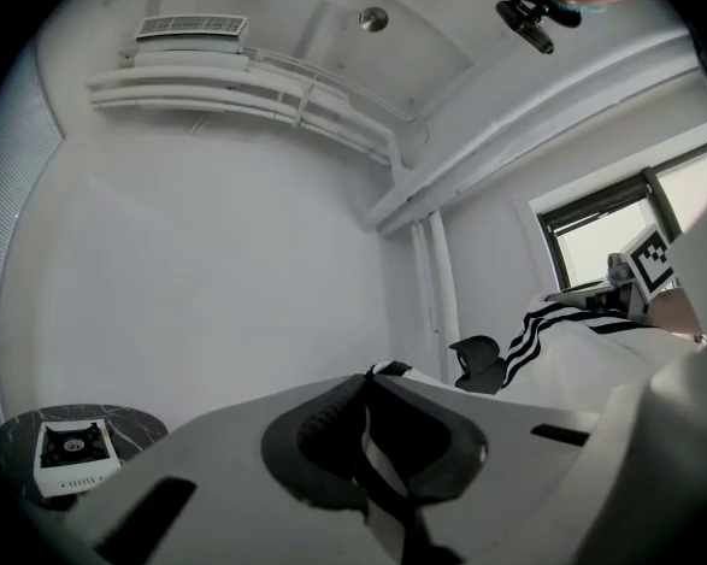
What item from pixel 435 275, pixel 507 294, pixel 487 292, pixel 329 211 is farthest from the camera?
pixel 329 211

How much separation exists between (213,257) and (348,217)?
43.38 inches

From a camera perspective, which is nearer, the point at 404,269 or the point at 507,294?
the point at 507,294

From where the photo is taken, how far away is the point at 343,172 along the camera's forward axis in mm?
1710

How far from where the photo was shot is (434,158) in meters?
0.886

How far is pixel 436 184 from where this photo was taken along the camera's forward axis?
113.5 centimetres

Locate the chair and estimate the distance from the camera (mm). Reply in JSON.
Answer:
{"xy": [478, 362], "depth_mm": 660}

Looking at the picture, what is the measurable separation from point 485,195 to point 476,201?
8.8cm

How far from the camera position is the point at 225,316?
945 millimetres

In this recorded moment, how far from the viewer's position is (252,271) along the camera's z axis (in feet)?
3.551

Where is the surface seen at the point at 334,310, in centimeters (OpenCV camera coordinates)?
(-13.9, 19.9, 129.2)

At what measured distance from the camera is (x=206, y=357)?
2.732ft

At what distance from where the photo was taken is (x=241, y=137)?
1247 millimetres

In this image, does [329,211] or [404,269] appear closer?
[329,211]

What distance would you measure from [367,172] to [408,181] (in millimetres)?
1028

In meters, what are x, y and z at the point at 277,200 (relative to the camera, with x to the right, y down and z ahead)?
(-0.585, -0.627, 1.286)

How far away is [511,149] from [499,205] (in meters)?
0.418

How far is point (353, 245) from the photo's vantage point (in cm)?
152.8
